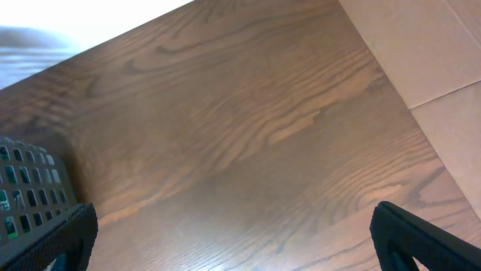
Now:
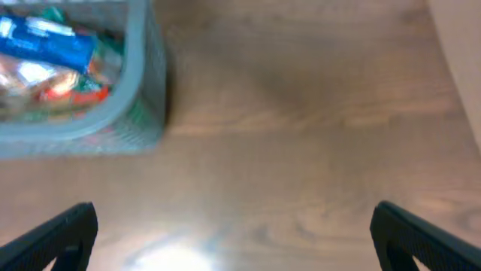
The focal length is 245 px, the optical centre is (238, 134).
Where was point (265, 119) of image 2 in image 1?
[186, 173]
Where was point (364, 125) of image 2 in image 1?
[289, 137]
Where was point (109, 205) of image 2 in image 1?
out of view
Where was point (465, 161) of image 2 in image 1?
[403, 134]
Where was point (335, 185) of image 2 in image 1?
[280, 215]
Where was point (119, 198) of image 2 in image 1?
out of view
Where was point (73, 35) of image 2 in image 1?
out of view
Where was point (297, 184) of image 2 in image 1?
[242, 229]
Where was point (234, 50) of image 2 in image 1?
[129, 109]
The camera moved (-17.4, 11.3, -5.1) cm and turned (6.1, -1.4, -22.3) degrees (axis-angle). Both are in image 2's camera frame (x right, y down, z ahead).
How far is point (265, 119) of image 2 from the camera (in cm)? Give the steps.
In image 1: (186, 173)
Lens distortion: small
With the camera's turn undone = (186, 173) rotated by (-6.1, 1.4, 22.3) degrees = (175, 177)
Shift in x = 175 − 265 = -90 px
Pixels from centre = 175 − 238 = -63 px
Depth = (focal length × move right − pixels from centre × move ahead) ÷ shift = (245 × (-17.4) − (-63) × (-5.1)) ÷ (-90) = (-4263 − 321.3) ÷ (-90) = -4584.3 ÷ (-90) = 50.9 cm
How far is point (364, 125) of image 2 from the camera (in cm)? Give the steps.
In image 1: (289, 137)
Lens distortion: small
With the camera's turn undone = (289, 137) rotated by (-6.1, 1.4, 22.3) degrees = (286, 183)
Shift in x = 286 − 364 = -78 px
Pixels from centre = 286 − 238 = 48 px
Depth = (focal length × move right − pixels from centre × move ahead) ÷ shift = (245 × (-17.4) − 48 × (-5.1)) ÷ (-78) = (-4263 − (-244.8)) ÷ (-78) = -4018.2 ÷ (-78) = 51.5 cm
